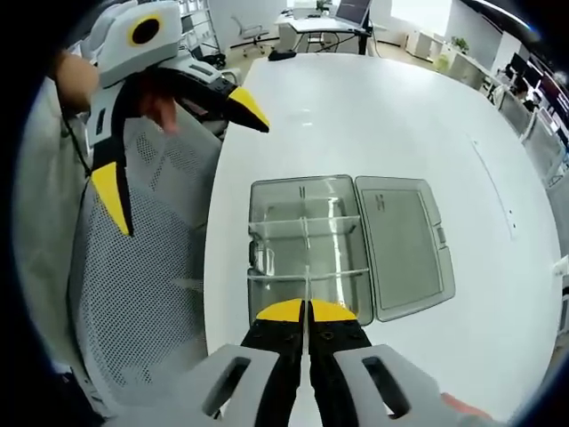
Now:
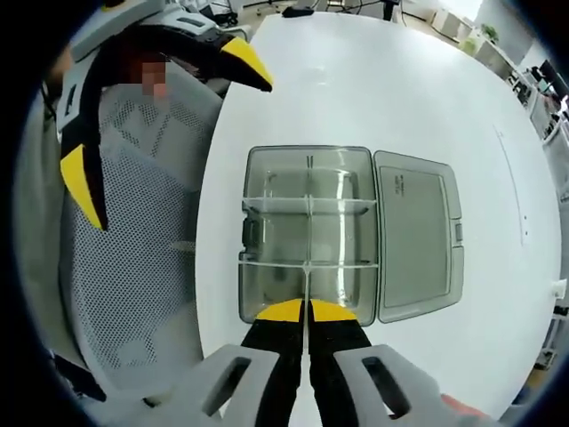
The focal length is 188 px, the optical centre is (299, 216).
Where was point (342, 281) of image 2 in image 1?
[341, 293]
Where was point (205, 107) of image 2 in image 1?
[206, 147]
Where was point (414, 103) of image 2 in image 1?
[390, 129]
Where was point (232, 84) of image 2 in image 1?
[230, 125]
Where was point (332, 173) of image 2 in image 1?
[323, 202]
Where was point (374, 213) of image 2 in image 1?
[360, 227]
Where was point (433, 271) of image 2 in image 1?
[423, 273]
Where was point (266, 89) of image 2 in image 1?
[264, 130]
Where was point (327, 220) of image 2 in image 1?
[322, 240]
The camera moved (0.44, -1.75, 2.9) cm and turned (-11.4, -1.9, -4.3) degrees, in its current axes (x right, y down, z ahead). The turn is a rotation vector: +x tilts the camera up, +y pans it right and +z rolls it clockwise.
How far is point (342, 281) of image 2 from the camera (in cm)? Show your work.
Same point in image 1: (341, 293)
Lens distortion: too large to triangulate
Estimated depth: about 18.3 cm
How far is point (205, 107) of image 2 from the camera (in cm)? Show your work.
Same point in image 1: (206, 147)
Lens distortion: too large to triangulate
Estimated depth: about 23.2 cm
